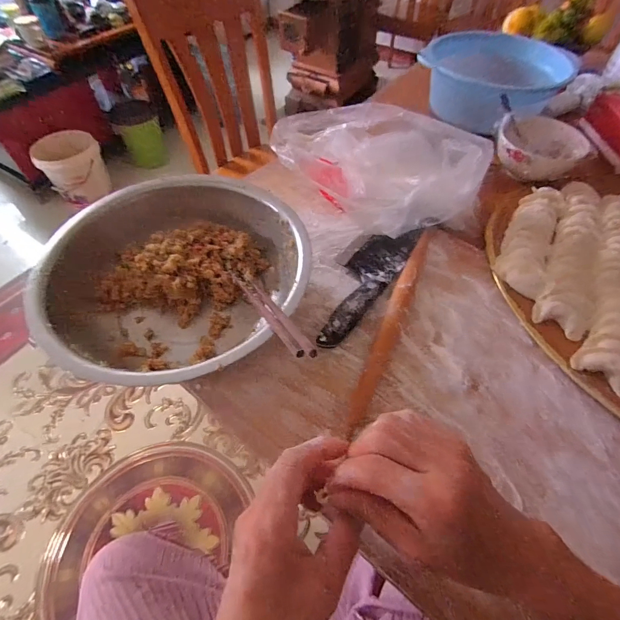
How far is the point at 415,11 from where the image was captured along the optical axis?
2049mm

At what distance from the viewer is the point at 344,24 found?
171.4 cm

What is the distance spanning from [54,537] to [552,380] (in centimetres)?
118.8

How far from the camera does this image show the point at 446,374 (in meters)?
0.384

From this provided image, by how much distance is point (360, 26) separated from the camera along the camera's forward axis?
5.768 feet

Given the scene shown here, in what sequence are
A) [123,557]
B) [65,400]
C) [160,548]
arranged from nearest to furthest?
[123,557]
[160,548]
[65,400]

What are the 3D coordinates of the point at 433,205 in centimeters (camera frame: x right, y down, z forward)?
(18.4, -15.6, 51.9)

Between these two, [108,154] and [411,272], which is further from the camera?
[108,154]

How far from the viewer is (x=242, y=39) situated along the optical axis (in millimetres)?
1038

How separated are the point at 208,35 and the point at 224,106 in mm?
180

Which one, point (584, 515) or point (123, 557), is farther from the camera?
point (123, 557)

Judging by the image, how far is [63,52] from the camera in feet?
4.785

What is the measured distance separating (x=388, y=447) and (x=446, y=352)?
0.709 feet

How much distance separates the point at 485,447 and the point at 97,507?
1.041 meters

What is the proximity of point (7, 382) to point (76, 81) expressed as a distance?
1.295 metres

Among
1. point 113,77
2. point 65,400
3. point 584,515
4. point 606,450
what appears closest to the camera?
point 584,515

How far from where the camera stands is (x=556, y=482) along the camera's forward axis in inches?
12.59

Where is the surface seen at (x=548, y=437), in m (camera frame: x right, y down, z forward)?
(0.232, 0.124, 0.342)

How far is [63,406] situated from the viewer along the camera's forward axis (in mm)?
1103

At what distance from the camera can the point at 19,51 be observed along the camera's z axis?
1.420 meters

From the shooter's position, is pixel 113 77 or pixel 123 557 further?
pixel 113 77

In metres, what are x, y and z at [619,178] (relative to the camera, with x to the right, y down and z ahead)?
(0.621, -0.263, 0.701)

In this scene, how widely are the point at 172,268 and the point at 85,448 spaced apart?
3.083 feet
